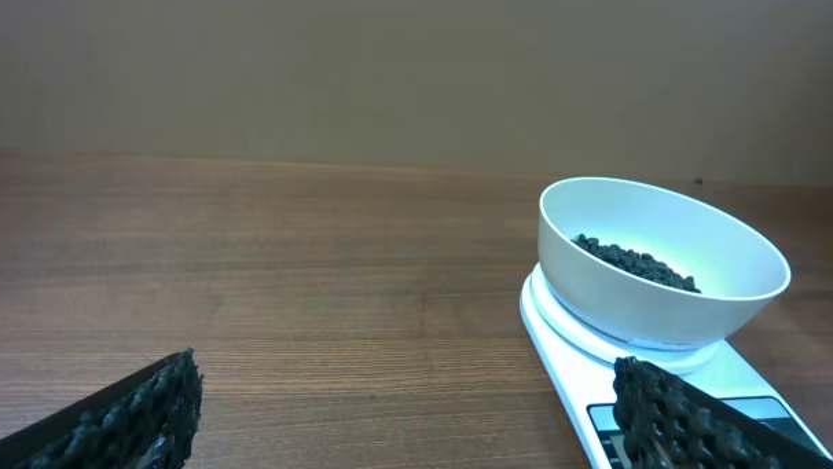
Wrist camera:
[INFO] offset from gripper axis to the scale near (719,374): right 21.1 cm / down 16.0 cm
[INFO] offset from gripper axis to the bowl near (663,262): right 21.4 cm / down 12.9 cm
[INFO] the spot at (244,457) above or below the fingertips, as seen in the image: below
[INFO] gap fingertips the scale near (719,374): 31.0 cm
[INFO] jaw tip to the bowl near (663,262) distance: 36.3 cm
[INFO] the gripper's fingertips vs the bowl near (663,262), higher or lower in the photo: lower
